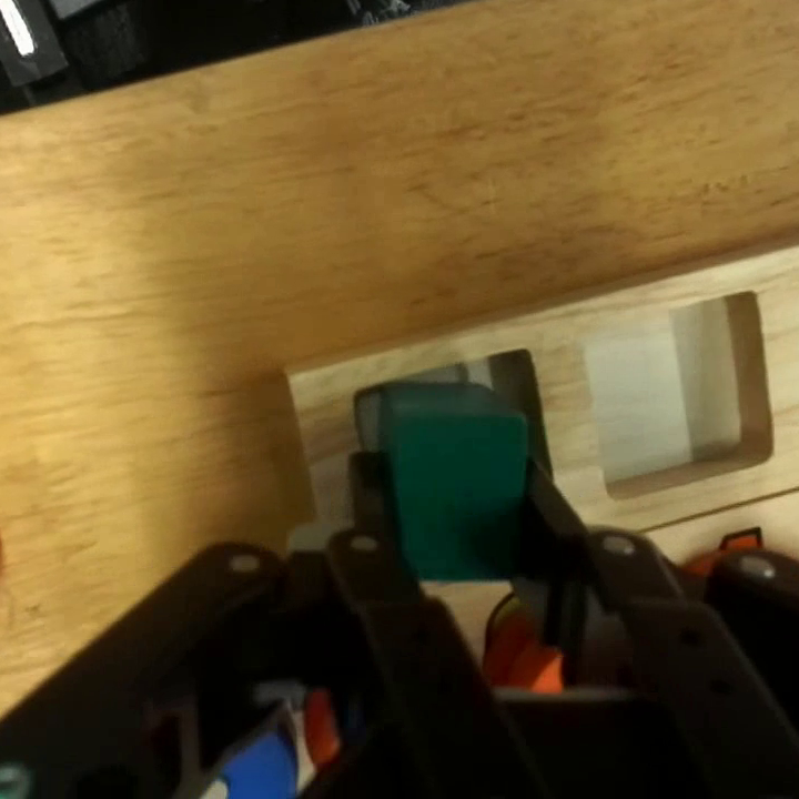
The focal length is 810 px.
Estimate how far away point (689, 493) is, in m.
0.179
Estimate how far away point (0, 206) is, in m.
0.165
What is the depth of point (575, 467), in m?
0.175
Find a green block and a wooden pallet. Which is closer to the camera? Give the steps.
Green block: pixel (451, 428), depth: about 14.4 cm
Wooden pallet: pixel (790, 440), depth: about 18.1 cm
Compare the depths: 14.4 < 18.1
Closer: green block
